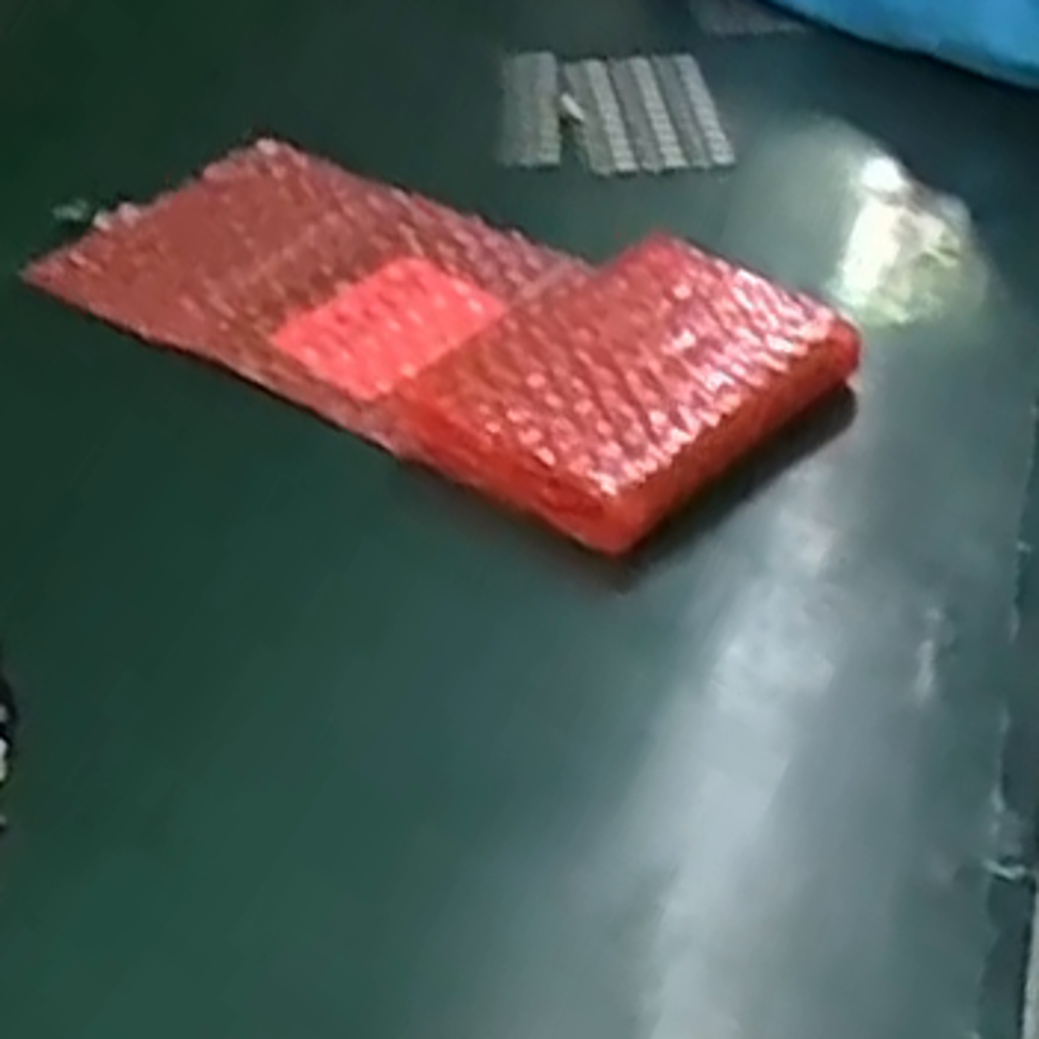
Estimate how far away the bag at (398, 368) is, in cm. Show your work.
Edges: (30, 269), (860, 353)
Actual span ≈ 28.9 cm
Span in the image = √((860 − 30)² + (353 − 269)²) = 834 px
Focal length ≈ 1850 px
Depth = focal length × actual span ÷ span in the image = 1850 × 28.9 ÷ 834 = 64.1 cm
